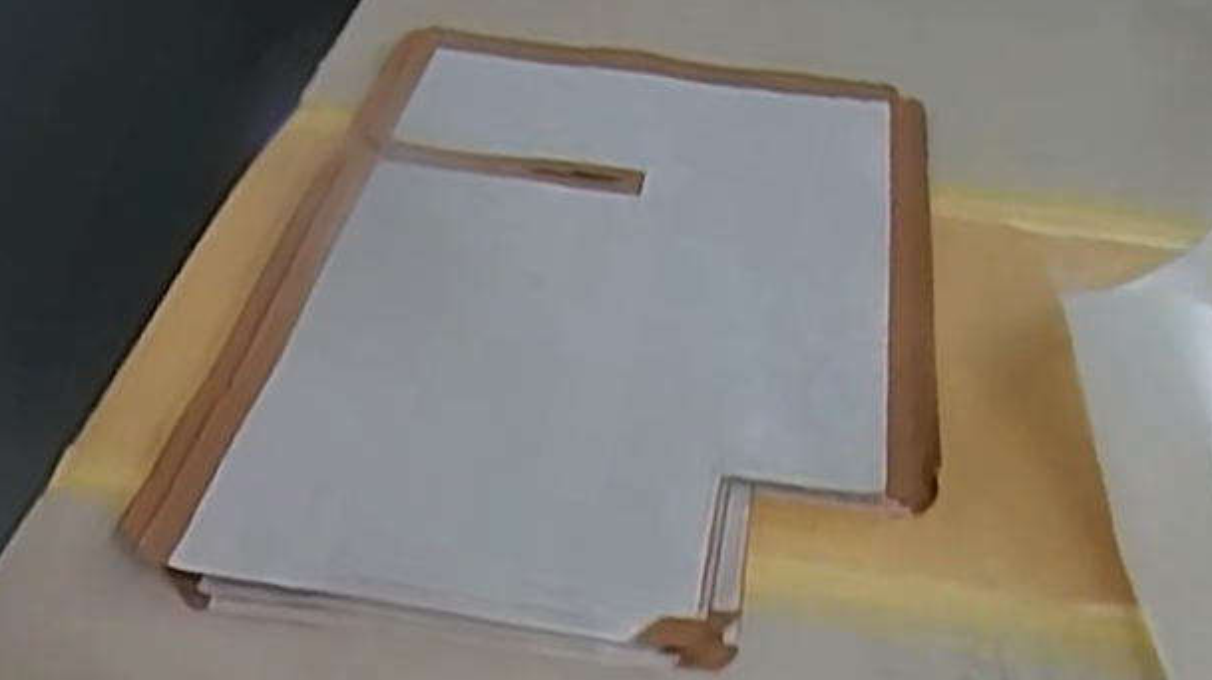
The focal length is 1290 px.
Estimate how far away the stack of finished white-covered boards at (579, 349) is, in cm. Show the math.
Edge pixels: (126, 505), (933, 500)
Actual size ~ 26.0 cm
Size in pixels = sqrt((933 - 126)**2 + (505 - 500)**2) = 807 px
Depth = focal length * actual size / size in pixels = 1290 * 26.0 / 807 = 41.6 cm
